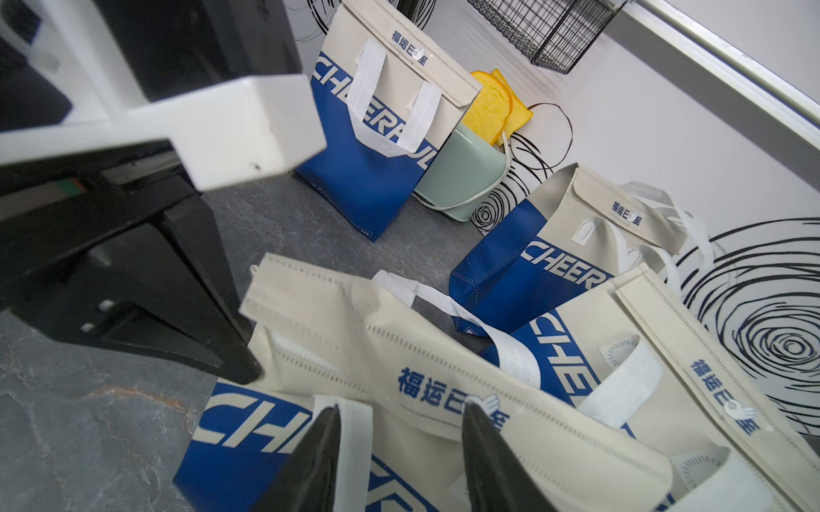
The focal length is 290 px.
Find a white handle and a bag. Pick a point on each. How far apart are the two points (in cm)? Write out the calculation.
White handle: pixel (371, 62), depth ≈ 32.6 cm
Bag: pixel (388, 150), depth ≈ 34.0 cm
Offset across the image ≈ 9.0 cm
Depth offset = 34.0 - 32.6 = 1.4 cm
Total distance = √(offset across the image² + depth offset²) = √(9.0² + 1.4²) = 9.1 cm
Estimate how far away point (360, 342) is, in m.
0.121
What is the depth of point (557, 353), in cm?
27.9
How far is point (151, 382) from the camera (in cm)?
26.5
